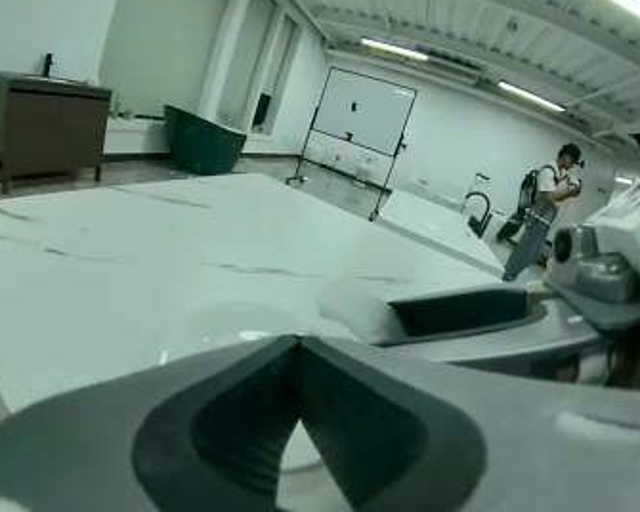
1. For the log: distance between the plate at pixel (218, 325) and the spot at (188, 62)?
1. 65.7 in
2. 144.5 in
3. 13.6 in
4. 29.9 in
2. 144.5 in
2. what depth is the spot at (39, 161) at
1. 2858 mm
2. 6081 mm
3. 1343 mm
3. 1343 mm
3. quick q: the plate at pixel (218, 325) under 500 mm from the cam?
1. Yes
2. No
1. Yes
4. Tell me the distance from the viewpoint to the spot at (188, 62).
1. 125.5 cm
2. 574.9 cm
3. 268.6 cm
3. 268.6 cm
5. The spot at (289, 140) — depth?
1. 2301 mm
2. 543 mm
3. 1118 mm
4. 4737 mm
4. 4737 mm
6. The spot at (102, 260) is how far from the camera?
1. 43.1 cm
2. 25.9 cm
2. 25.9 cm
